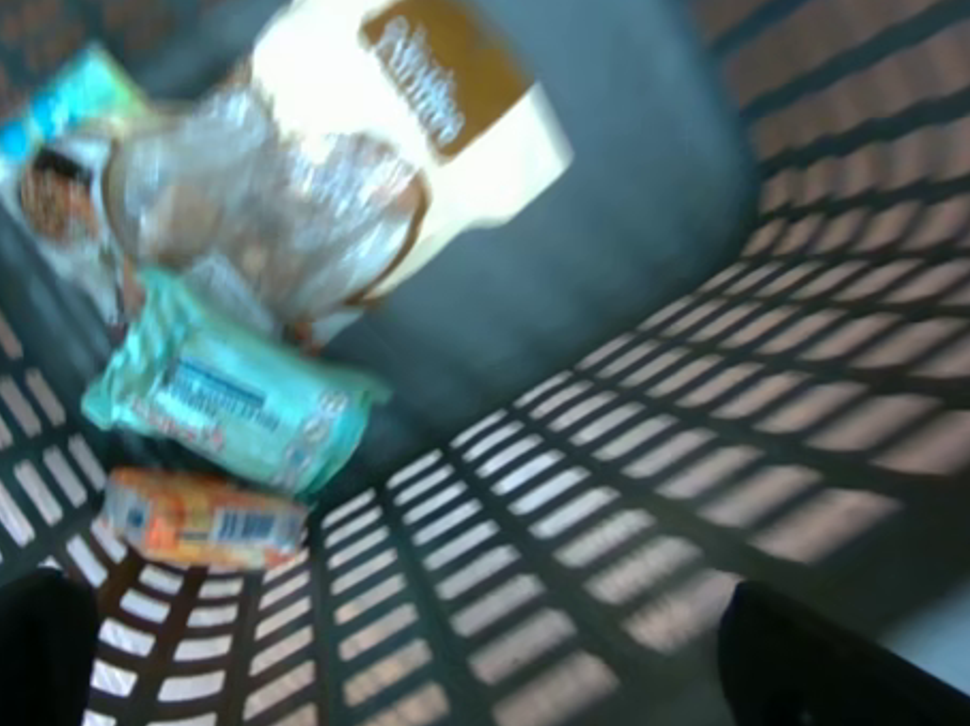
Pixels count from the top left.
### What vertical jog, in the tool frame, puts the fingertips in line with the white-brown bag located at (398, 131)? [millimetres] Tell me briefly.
Go 31 mm up.

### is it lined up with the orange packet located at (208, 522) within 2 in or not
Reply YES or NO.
NO.

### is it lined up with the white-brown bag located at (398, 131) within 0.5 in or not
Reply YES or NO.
NO.

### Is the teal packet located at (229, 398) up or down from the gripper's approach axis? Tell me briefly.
Move down.

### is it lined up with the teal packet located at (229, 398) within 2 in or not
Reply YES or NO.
NO.

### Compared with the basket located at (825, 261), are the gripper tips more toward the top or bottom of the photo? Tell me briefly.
The gripper tips are closer to the bottom edge than the basket located at (825, 261).

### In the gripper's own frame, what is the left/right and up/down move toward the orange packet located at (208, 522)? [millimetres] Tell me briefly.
Move 82 mm left and 118 mm down.

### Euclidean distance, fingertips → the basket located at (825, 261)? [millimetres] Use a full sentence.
The basket located at (825, 261) is located 274 mm from the end effector's fingertips.

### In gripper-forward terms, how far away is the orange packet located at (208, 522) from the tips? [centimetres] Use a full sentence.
The axial distance from the jaws to the orange packet located at (208, 522) is 16.7 cm.

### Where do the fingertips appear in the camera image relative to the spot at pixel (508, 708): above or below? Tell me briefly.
The fingertips appear above the spot at pixel (508, 708) in the camera image.

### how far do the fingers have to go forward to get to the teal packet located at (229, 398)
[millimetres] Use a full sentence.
The approach depth from the fingertips to the teal packet located at (229, 398) is about 200 mm.

